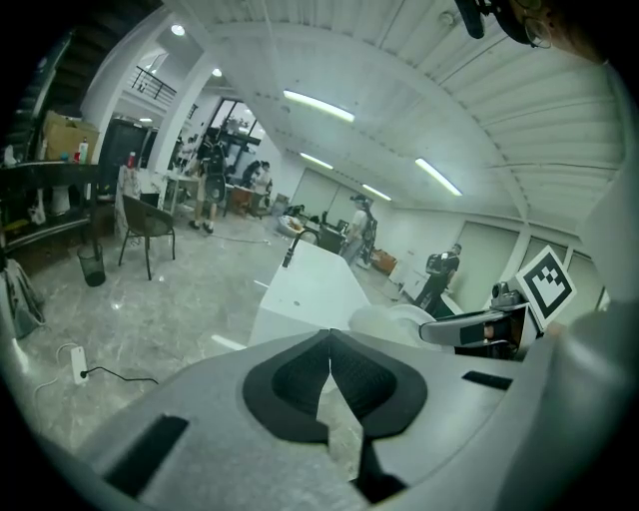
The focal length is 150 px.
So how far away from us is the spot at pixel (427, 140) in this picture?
180.5 centimeters
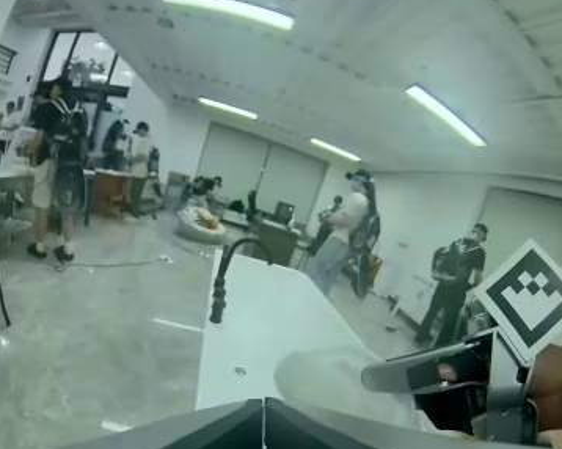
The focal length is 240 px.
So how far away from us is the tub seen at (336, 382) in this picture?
20.0 centimeters
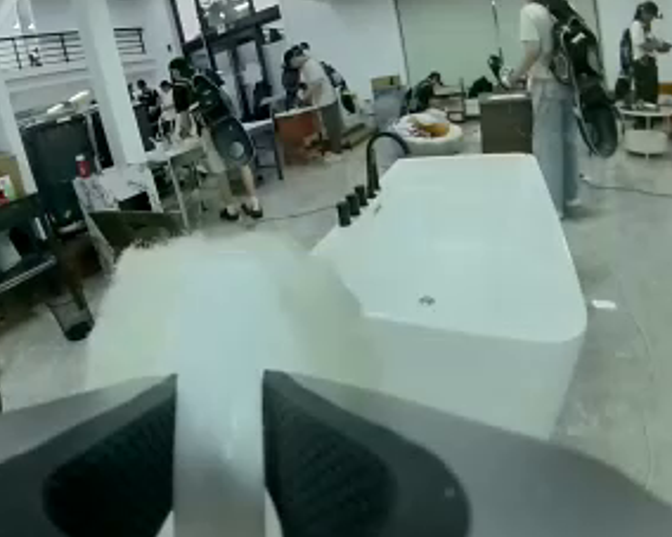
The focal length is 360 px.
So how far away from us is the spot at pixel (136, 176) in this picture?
220.6 centimeters
